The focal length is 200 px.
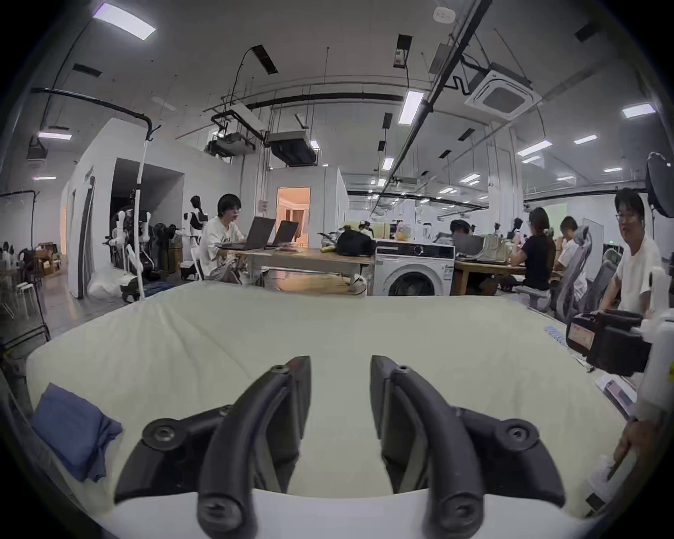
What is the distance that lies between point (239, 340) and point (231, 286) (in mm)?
609

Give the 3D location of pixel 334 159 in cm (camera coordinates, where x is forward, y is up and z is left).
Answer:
(744.9, 455.4, 11.2)

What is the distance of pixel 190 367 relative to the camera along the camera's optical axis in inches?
13.06

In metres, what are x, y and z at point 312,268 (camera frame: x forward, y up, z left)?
(1.271, 0.011, 0.154)

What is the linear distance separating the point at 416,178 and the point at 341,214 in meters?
3.83

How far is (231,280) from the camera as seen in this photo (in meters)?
1.54

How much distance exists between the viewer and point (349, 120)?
565.7 centimetres

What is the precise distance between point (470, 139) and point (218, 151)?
8.68 meters

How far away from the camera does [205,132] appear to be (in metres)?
3.98

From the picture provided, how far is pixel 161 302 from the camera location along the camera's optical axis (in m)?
0.63

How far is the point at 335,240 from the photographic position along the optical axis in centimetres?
150.1

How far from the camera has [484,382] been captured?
1.058 ft

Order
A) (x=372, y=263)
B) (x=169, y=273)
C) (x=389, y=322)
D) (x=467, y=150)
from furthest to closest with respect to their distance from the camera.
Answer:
(x=467, y=150) > (x=169, y=273) > (x=372, y=263) > (x=389, y=322)

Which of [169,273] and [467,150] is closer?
[169,273]

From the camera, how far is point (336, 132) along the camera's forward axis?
20.978ft

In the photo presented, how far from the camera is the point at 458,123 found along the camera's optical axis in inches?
187.38

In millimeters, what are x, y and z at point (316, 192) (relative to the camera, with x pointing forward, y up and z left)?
(5927, 2419, 632)

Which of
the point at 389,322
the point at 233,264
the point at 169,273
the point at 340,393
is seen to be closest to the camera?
the point at 340,393

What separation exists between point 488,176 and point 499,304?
7162mm

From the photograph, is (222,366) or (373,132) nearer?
(222,366)

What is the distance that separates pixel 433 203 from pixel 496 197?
291.0cm

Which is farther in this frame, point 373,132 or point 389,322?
point 373,132

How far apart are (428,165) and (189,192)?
875.7 centimetres
